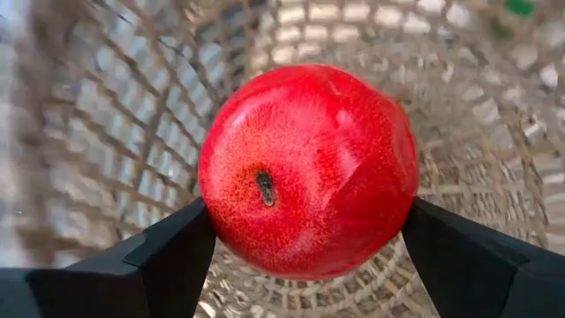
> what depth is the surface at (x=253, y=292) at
about 28.3 cm
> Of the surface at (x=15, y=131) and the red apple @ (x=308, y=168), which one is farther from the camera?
the surface at (x=15, y=131)
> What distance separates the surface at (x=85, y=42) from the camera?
about 14.1 cm
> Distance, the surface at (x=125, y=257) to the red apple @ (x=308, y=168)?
about 4.7 cm
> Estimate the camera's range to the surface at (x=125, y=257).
about 6.2 cm
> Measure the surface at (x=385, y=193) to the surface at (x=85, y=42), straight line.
about 15.7 cm
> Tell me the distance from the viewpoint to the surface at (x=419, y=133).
about 25.7 cm
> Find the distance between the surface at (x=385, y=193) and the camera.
about 7.7 cm
